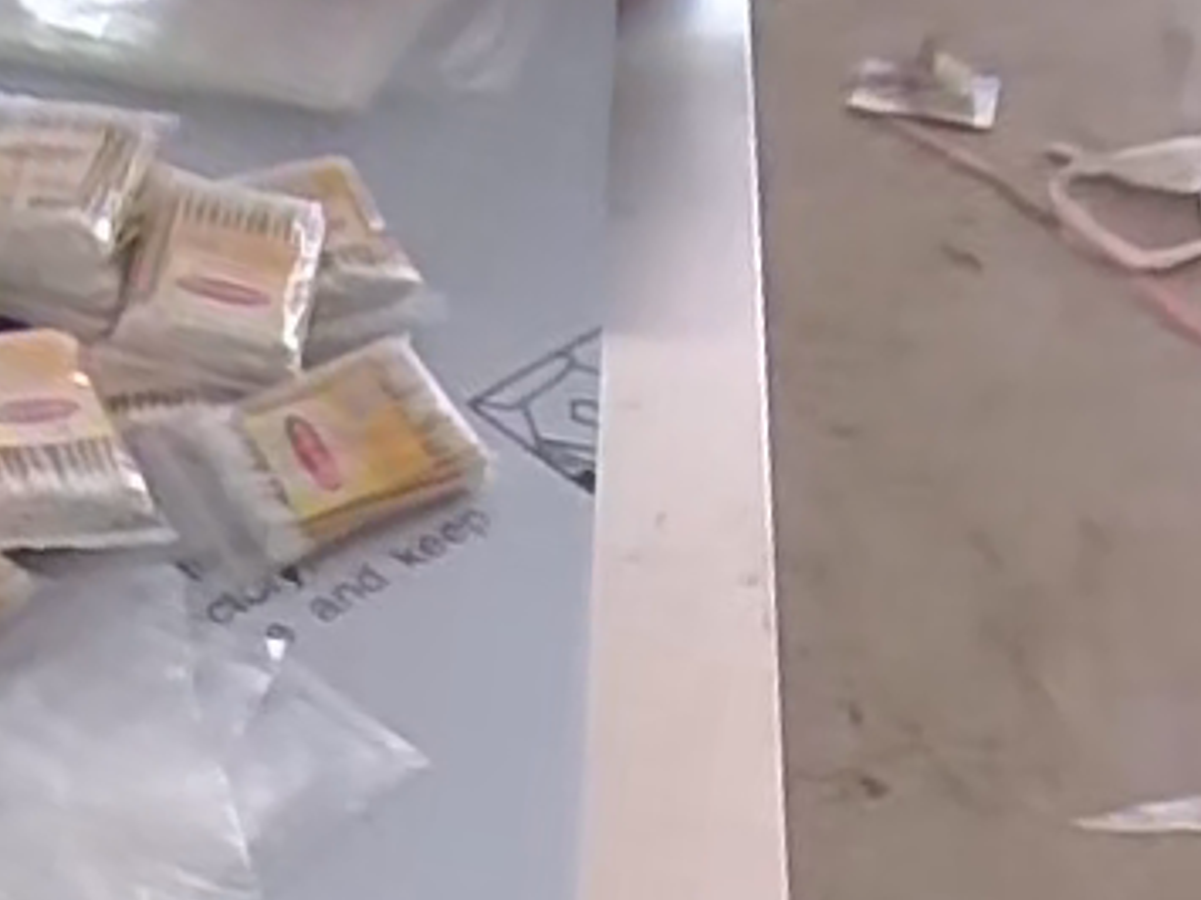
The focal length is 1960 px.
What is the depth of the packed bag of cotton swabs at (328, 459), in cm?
58.0
